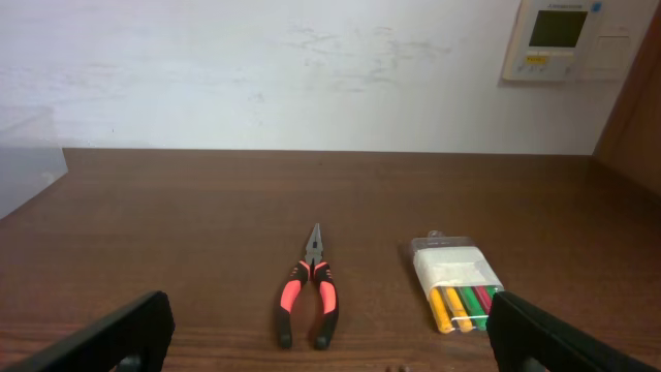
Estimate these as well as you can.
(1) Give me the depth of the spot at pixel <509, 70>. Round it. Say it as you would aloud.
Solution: Fifty-seven centimetres
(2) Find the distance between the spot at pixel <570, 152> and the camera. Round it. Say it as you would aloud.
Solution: Sixty-six centimetres
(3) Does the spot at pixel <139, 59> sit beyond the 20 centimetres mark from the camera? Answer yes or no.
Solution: Yes
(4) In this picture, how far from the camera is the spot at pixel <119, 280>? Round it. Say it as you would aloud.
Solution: Thirty-three centimetres
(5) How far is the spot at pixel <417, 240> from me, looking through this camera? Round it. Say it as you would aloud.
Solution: Thirty-seven centimetres
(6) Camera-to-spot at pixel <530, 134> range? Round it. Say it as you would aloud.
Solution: Sixty-four centimetres
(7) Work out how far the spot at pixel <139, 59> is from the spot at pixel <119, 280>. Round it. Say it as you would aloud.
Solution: Thirty-eight centimetres
